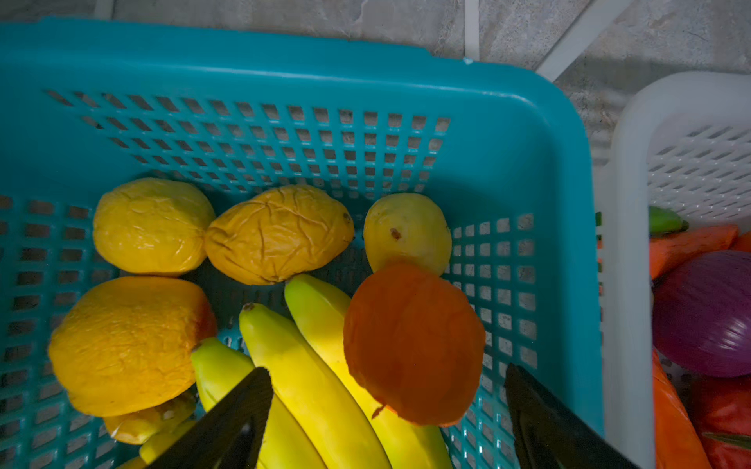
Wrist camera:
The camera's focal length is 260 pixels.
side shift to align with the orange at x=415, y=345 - right: 1.2 cm
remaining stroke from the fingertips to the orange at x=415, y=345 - 1.0 cm
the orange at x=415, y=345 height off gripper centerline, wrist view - up: 0.6 cm
